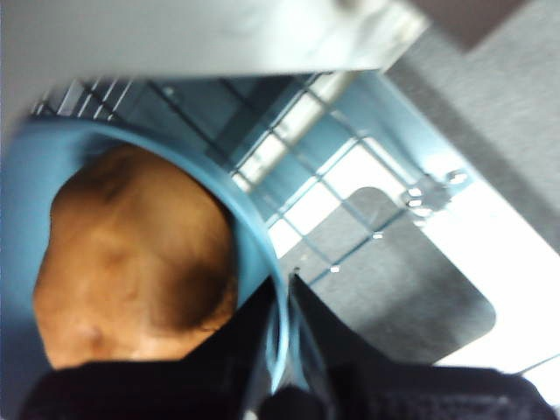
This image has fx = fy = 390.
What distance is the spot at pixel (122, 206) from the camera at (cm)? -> 11.0 centimeters
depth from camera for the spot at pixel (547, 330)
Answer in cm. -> 21.4 centimeters
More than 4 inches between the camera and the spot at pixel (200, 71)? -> no
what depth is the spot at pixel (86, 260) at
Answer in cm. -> 10.7 centimeters
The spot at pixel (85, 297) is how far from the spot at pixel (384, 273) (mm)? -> 172 millimeters
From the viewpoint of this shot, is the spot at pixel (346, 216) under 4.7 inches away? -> no
